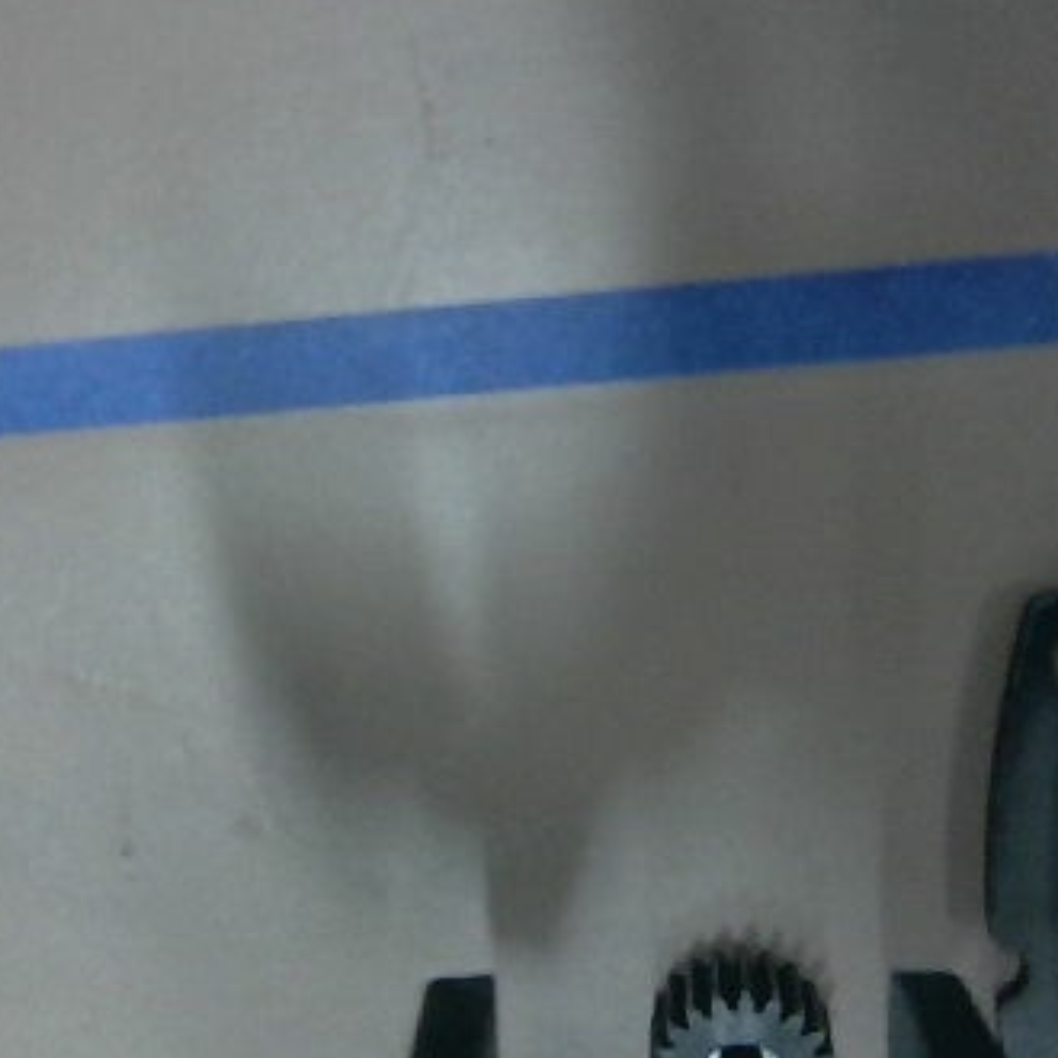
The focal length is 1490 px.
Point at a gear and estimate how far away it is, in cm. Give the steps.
Pixel: (742, 1027)
Edges: (652, 1053), (831, 1053)
Size in pixels = 831 - 652 = 179 px
True size: about 2.1 cm
Depth = focal length * true size / size in pixels = 1490 * 2.1 / 179 = 17.5 cm
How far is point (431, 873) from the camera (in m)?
0.18
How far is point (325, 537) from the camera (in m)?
0.17
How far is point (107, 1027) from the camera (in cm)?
18.6
